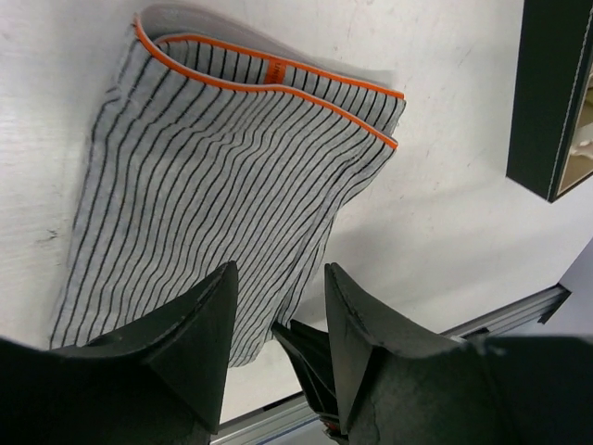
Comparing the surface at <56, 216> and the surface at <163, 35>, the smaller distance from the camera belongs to the surface at <163, 35>.
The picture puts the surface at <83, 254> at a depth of 0.201 m.
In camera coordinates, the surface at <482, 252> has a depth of 0.432 m.
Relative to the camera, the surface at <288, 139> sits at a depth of 0.206 m.
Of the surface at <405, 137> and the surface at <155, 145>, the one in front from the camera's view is the surface at <155, 145>.
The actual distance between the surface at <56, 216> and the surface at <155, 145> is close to 0.064 m.
